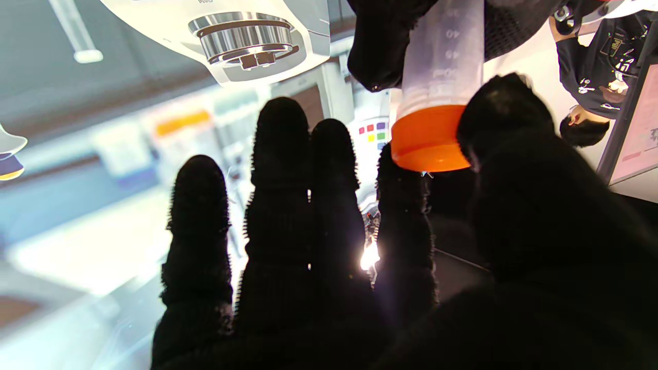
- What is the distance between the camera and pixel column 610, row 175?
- Roughly 66.4 centimeters
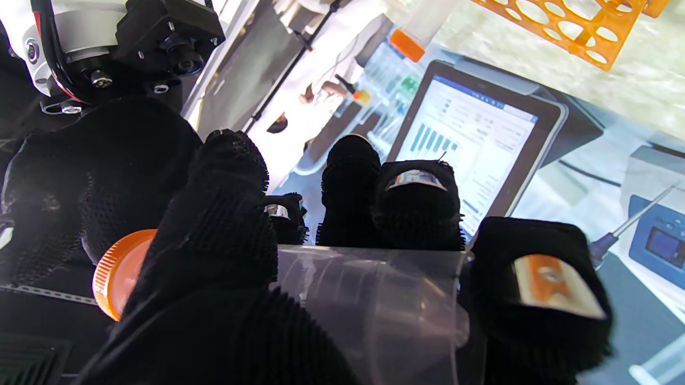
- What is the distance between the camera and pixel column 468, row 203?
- Roughly 70.7 centimeters
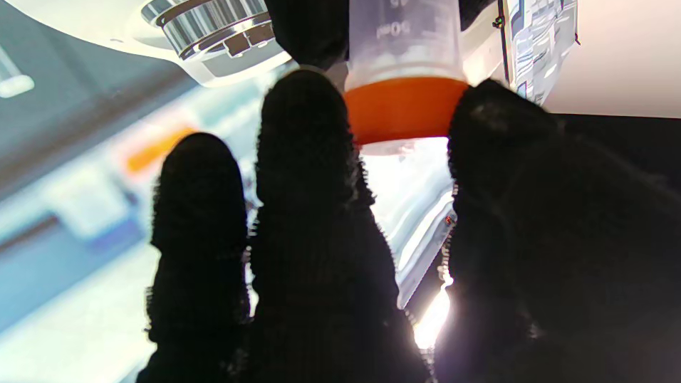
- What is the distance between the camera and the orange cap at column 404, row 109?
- Roughly 10.4 centimeters
